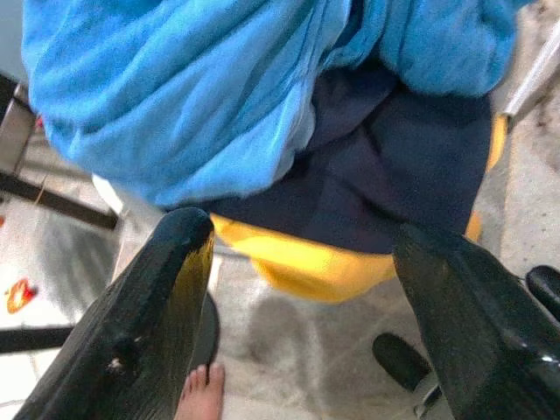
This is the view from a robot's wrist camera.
### Verify: the spot at (x=364, y=336) has smaller depth from the camera than the spot at (x=182, y=288).
No

### the spot at (x=369, y=373) further than 1200 millimetres from cam
No

### From where this photo was taken, how far away is the spot at (x=141, y=205)? Answer in millimetres.
The range from the camera to the spot at (x=141, y=205) is 242 millimetres.

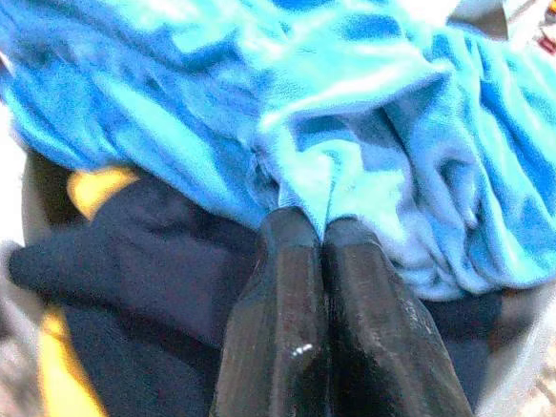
### Verify: the spot at (x=454, y=232) has smaller depth from the camera than the spot at (x=206, y=215).
No

### the spot at (x=174, y=87) further than 200 millimetres from cam
No

### From where this photo was taken, how far away is the spot at (x=455, y=169)? Answer in millimetres.
The range from the camera to the spot at (x=455, y=169) is 144 millimetres.

